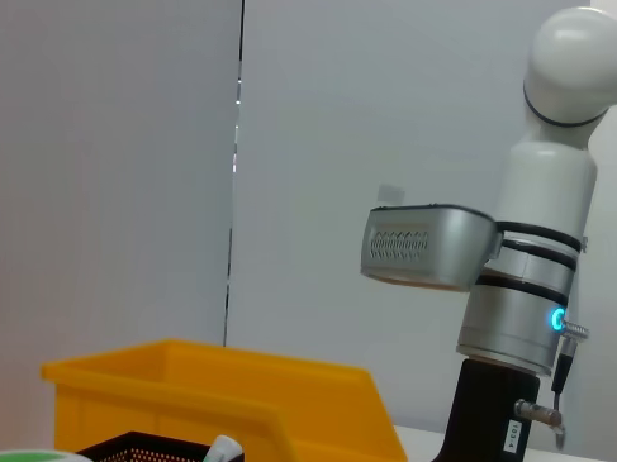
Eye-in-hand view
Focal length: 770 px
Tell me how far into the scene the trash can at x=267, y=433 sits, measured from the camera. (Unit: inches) The trash can at x=267, y=433 sits about 17.6 inches away.
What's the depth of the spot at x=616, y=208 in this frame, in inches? I'd say 79.3 inches.
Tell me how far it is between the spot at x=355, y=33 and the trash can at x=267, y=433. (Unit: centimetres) About 60.0 centimetres, straight-line.
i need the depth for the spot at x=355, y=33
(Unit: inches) Close to 36.4 inches.
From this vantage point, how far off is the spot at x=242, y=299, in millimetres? The camera is 969 millimetres from the spot at x=242, y=299.
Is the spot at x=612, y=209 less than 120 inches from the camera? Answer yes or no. yes
